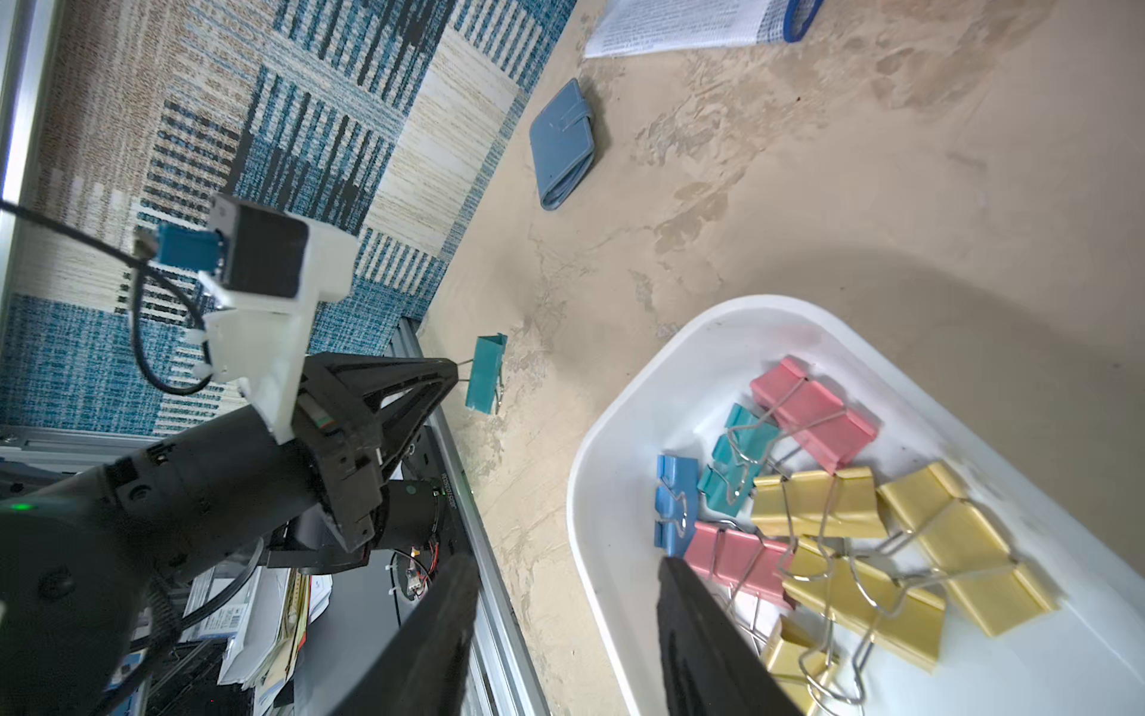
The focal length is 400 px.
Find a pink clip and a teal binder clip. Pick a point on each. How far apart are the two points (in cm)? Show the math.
Pink clip: pixel (805, 404), depth ≈ 19.7 cm
Teal binder clip: pixel (483, 396), depth ≈ 26.9 cm
Difference across the image ≈ 17.2 cm
Depth difference = 26.9 - 19.7 = 7.2 cm
Straight-line distance = √(difference across the image² + depth difference²) = √(17.2² + 7.2²) = 18.6 cm
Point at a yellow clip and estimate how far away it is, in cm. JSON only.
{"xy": [1003, 600], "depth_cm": 14.1}
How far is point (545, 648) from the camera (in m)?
0.30
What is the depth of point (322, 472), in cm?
16.3
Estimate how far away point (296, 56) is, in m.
0.43
